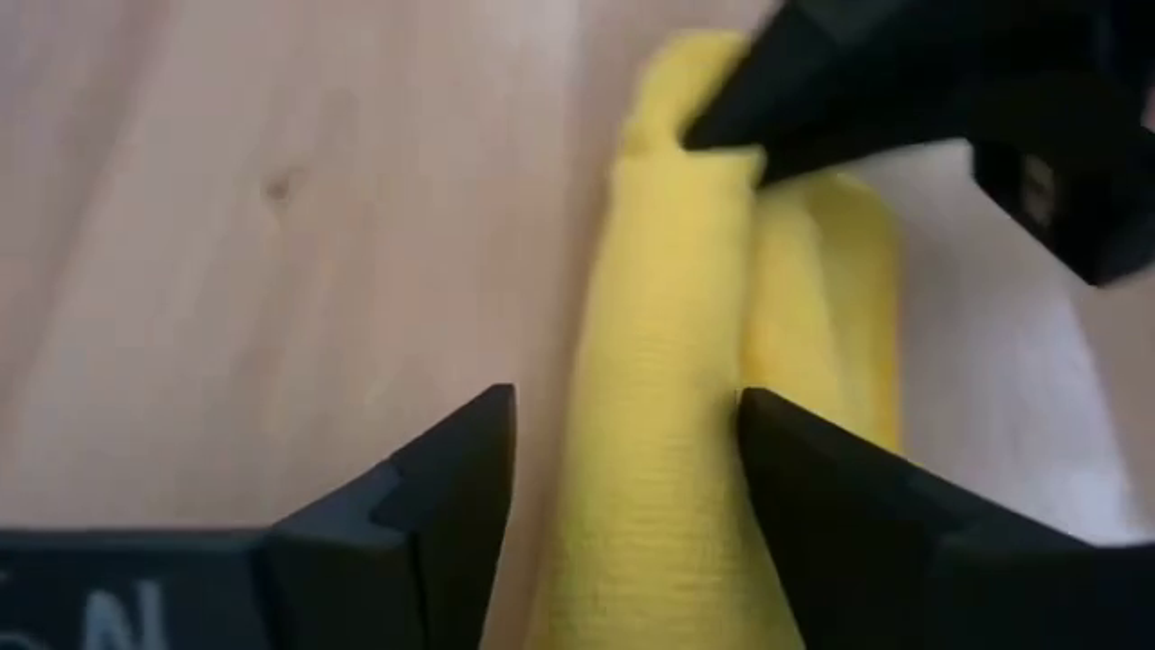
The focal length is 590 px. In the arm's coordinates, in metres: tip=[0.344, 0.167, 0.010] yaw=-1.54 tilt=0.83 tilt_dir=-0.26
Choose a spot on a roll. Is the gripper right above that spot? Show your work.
Roll: pixel (677, 434)
Spot straight below the gripper: (636, 426)
Offset right in the picture ≈ 0.005 m
Offset up in the picture ≈ -0.003 m
Picture right, in the arm's axes = (cos(yaw), sin(yaw)) = (cos(-1.54), sin(-1.54)) = (0.031, -1.000)
Picture up, in the arm's axes = (-sin(yaw), cos(yaw)) = (1.000, 0.031)
Move = offset right × picture right + offset up × picture up = 0.005 × (0.031, -1.000) + (-0.003) × (1.000, 0.031) = (-0.003, -0.005) m
New position = tip + move = (0.344, 0.167) + (-0.003, -0.005) = (0.341, 0.162) m
Distance to move = √((-0.003)² + (-0.005)²) = 0.006 m
Lined up (within 0.02 m)? 0.006 < 0.02, so yes
